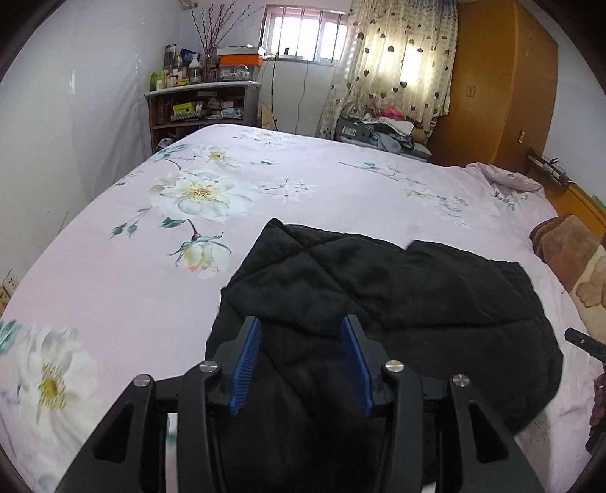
the black quilted jacket at <398, 296> distance from viewpoint ... 0.181 meters.
the spot at <374, 77> z distance from camera ... 1.271 meters.
Distance (the pink floral bedspread at <114, 273>, the cluttered shelf at <201, 106>) ... 1.413 meters.
depth difference (the cluttered shelf at <201, 106> farther than the pink floral bedspread at <114, 273>) ... 0.923 meters.
measured distance the spot at <208, 77> to the black quilted jacket at <398, 296> ... 1.800 meters.
the spot at <360, 139> depth from viewpoint ... 1.381 meters.
